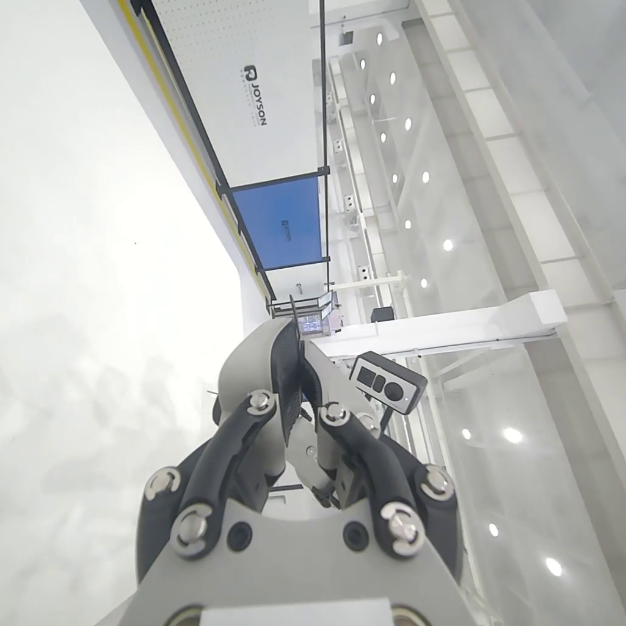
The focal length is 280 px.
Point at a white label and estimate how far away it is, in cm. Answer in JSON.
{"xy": [347, 621], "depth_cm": 5.0}
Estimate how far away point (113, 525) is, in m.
0.245
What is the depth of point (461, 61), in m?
3.570
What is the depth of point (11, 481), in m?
0.169
